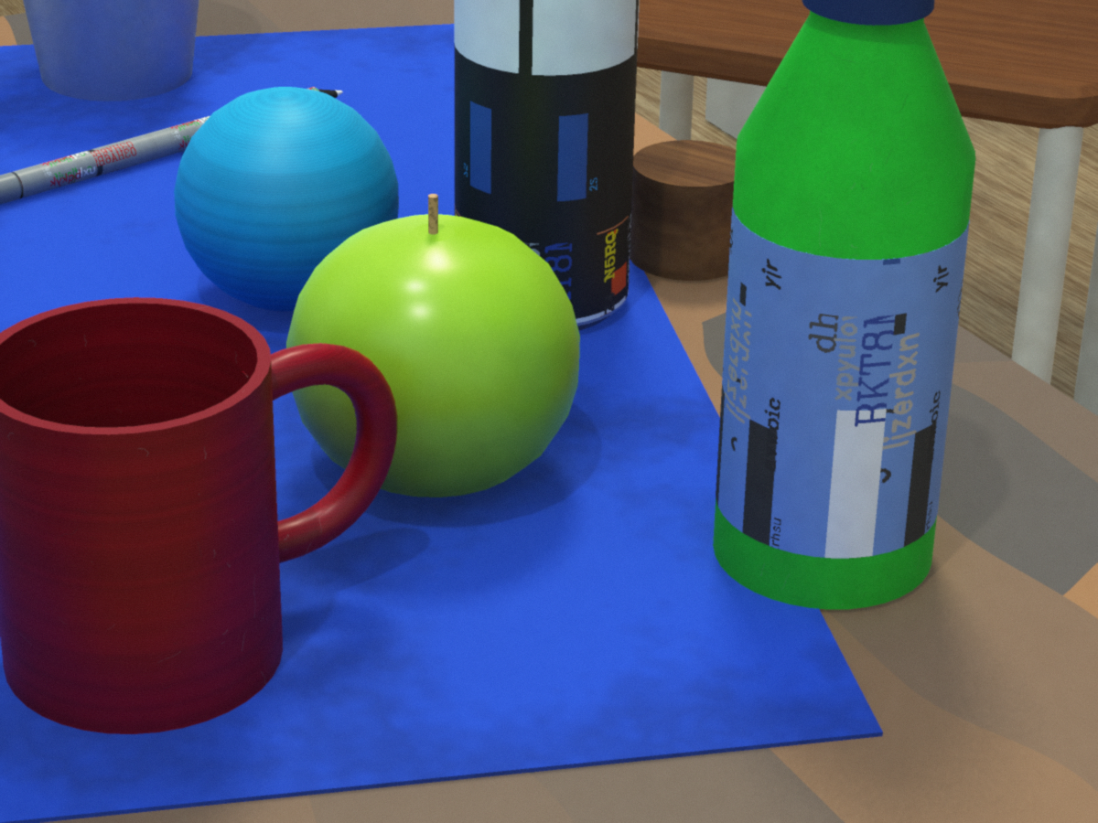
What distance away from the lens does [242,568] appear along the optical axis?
21.87 inches

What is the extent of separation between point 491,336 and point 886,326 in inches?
3.97

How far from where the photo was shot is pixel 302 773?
1.801 feet

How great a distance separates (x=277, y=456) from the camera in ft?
2.204

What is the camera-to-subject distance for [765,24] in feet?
5.485

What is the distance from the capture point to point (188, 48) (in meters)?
0.905

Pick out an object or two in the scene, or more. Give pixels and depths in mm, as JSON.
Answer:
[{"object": "cylinder", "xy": [683, 209], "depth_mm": 761}]

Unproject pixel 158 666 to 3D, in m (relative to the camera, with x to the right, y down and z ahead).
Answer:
(-0.087, 0.057, 0.553)

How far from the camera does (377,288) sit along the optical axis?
617mm

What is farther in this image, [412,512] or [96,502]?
[412,512]

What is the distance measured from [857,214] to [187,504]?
0.163m

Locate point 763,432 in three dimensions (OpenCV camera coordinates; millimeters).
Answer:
(52, 5, 595)

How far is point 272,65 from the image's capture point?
929 millimetres

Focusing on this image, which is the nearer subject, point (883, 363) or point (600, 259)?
point (883, 363)

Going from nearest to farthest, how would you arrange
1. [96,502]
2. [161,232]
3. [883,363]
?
[96,502]
[883,363]
[161,232]

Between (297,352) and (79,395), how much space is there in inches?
2.13

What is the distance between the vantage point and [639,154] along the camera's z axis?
779 millimetres

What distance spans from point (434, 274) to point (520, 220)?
0.103 metres
